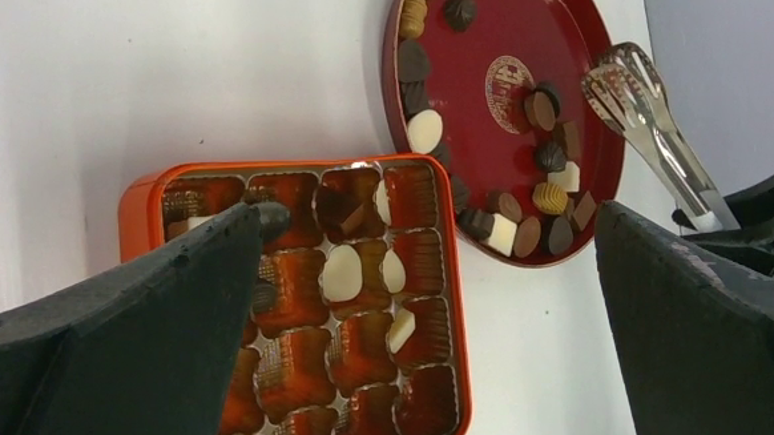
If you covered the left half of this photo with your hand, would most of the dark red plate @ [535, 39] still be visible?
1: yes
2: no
1
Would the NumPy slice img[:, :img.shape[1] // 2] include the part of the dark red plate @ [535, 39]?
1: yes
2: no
2
